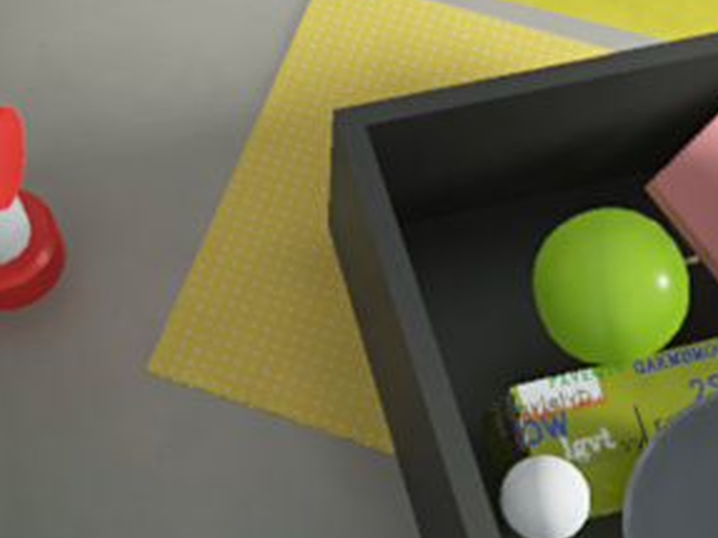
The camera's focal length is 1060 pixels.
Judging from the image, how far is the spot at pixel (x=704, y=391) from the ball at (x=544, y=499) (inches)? 4.6 inches.
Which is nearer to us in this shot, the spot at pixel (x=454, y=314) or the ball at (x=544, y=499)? The ball at (x=544, y=499).
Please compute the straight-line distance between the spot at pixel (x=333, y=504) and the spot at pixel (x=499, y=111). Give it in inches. 9.2 inches.
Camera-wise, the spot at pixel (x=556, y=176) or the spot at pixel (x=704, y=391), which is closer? The spot at pixel (x=704, y=391).
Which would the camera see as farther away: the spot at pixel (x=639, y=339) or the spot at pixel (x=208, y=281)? The spot at pixel (x=208, y=281).
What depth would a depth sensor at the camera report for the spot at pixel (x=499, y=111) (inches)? 22.8 inches.
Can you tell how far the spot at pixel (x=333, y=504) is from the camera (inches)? 23.0 inches.
